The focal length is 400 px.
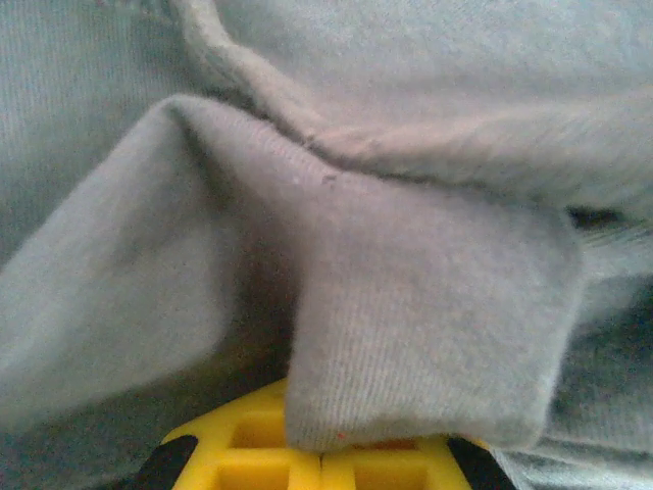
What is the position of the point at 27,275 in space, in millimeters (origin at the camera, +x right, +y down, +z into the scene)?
(-53, 5, 72)

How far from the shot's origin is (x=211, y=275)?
8.3 cm

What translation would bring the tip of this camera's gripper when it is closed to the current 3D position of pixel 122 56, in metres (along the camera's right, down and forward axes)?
(-0.047, -0.080, 0.000)

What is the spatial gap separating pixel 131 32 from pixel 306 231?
0.236 feet

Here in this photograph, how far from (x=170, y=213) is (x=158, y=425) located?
4.5 cm

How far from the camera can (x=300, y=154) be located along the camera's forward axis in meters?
0.068

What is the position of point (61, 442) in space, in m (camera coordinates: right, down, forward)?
(-0.053, 0.040, 0.081)

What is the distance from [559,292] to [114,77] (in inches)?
4.02

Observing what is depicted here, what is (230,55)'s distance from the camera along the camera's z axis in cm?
8.6

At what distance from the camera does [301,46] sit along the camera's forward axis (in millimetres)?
93

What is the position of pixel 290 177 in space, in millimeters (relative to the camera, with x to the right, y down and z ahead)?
(-5, -12, 66)

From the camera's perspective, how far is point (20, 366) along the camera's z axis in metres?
0.070

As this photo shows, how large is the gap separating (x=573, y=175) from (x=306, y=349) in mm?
49

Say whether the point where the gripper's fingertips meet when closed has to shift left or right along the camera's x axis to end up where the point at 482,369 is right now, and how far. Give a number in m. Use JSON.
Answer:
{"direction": "right", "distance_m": 0.023}

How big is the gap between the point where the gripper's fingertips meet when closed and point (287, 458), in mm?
35

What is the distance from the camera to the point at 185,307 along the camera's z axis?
8.1cm

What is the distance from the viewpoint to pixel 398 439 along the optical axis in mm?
63

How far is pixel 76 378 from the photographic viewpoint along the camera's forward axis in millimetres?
76

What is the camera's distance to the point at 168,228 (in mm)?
80

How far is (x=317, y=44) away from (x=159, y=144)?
0.146 feet

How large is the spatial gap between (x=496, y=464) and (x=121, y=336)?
69 mm
